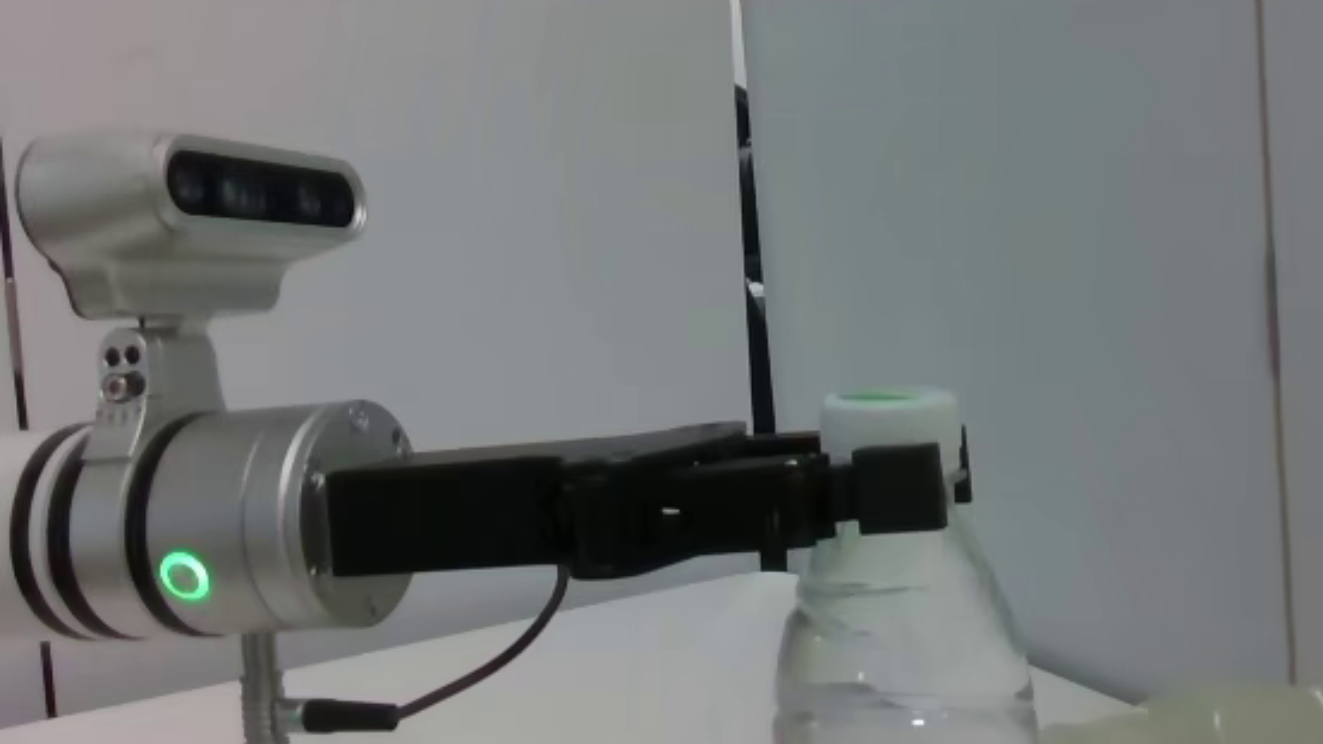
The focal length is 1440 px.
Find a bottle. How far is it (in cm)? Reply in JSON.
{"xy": [905, 718], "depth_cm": 30.3}
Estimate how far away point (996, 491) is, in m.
0.725
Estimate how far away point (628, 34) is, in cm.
85.6
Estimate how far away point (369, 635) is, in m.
0.800
